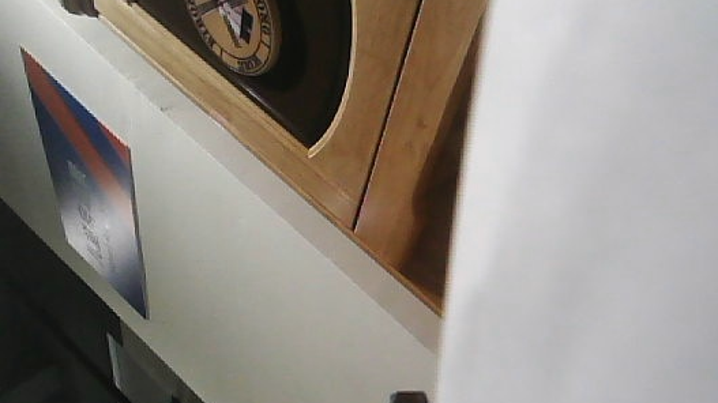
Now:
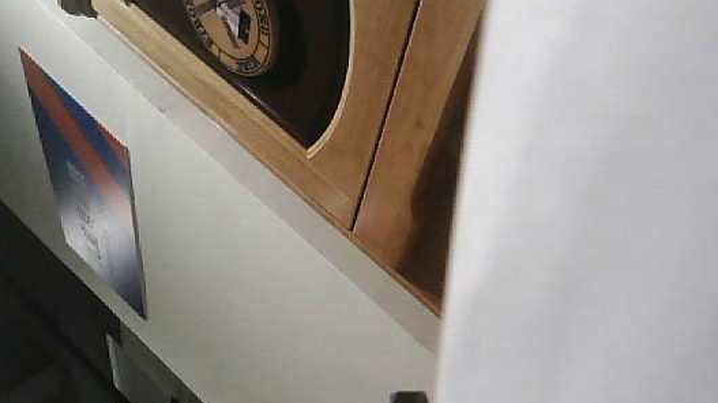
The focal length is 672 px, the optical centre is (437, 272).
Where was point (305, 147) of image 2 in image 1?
[307, 147]
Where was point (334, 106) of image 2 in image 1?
[335, 106]
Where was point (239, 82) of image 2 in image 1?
[240, 82]
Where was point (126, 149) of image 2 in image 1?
[127, 148]
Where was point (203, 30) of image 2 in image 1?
[205, 30]
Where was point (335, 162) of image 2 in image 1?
[337, 162]
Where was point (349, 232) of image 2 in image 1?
[350, 231]
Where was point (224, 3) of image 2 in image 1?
[225, 2]
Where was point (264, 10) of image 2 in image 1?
[266, 9]
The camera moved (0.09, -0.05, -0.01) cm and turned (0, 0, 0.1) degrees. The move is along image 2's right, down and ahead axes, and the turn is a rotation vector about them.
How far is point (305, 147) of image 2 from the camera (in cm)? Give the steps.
Match in image 1: (307, 147)
Lens distortion: small
Without the rotation = (307, 147) rotated by (0, 0, -0.1) degrees = (307, 147)
Shift in x = 307 − 305 = 2 px, too small to triangulate
Depth by eye ≈ 93.2 cm
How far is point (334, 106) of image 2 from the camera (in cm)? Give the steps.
Match in image 1: (335, 106)
Lens distortion: small
Without the rotation = (335, 106) rotated by (0, 0, -0.1) degrees = (335, 106)
Shift in x = 335 − 334 = 1 px, too small to triangulate
Depth by eye ≈ 83.5 cm
